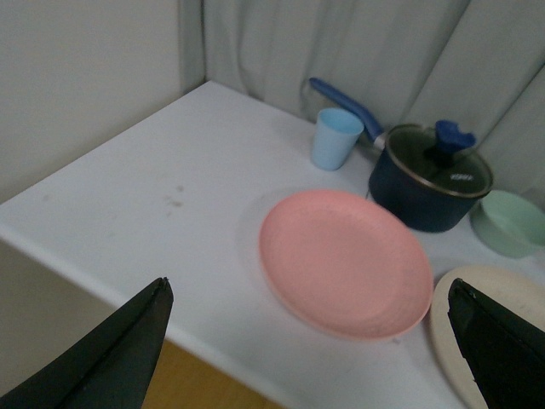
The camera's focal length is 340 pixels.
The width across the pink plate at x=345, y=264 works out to 8.9 inches.
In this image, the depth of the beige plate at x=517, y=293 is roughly 17.7 inches.
